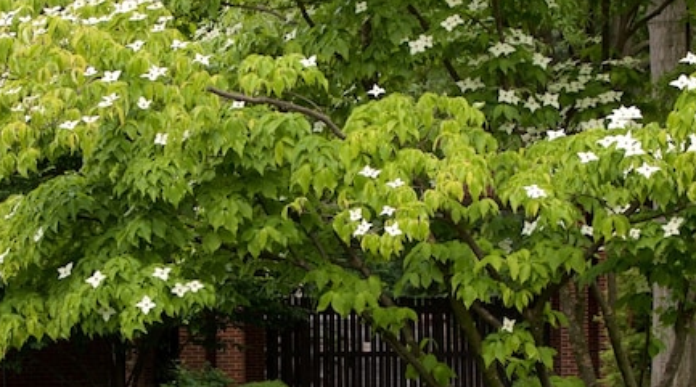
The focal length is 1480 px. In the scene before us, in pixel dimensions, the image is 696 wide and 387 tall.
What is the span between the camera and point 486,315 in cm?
747

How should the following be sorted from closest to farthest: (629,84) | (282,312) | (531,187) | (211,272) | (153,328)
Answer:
1. (531,187)
2. (211,272)
3. (629,84)
4. (153,328)
5. (282,312)

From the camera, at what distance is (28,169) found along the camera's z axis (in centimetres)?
594

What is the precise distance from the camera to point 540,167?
589 cm

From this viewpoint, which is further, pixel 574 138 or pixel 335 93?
pixel 335 93

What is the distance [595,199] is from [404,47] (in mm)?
1842

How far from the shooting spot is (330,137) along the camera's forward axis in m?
6.36

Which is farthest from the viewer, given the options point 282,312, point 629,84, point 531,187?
point 282,312

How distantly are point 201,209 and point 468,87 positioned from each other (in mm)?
2243

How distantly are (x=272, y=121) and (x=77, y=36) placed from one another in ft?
2.84

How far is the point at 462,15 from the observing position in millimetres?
7721

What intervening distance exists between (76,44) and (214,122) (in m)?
0.67

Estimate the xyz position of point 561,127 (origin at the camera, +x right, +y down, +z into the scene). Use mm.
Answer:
(1124, -345, 7818)

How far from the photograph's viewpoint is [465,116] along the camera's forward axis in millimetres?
6081

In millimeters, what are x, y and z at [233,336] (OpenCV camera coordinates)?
(-2020, 2532, 26079)

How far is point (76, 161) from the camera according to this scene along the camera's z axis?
1210 centimetres

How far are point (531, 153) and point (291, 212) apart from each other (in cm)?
110

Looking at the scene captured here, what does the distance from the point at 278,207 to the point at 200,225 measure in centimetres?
35

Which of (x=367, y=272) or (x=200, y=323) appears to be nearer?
(x=367, y=272)

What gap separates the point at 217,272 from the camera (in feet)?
21.9

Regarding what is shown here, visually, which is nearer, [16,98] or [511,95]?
[16,98]

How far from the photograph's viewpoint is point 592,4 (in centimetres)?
879

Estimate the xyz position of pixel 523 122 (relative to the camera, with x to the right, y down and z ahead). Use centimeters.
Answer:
(90, -36, 767)
